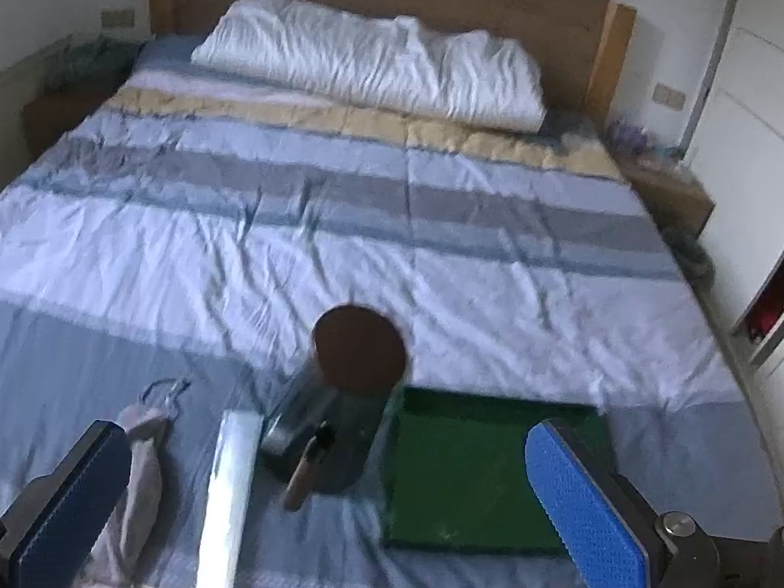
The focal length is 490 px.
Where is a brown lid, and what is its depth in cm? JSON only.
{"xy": [359, 348], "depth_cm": 51.1}
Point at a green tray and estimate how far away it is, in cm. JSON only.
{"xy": [454, 464], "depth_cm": 64.7}
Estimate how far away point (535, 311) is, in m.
0.894
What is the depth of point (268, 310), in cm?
84.1
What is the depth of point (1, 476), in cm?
55.1
